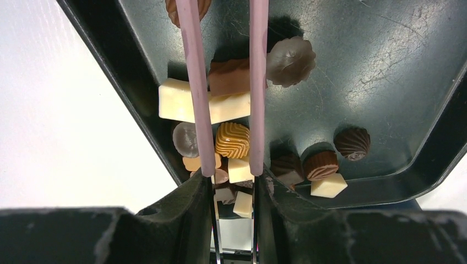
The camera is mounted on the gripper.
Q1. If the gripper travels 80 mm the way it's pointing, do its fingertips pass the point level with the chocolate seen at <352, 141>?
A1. Yes

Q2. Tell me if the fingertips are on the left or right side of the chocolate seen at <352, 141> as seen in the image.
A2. Left

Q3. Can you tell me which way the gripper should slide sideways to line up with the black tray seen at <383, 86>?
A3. Right

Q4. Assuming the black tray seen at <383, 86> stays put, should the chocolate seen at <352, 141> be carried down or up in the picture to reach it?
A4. Up

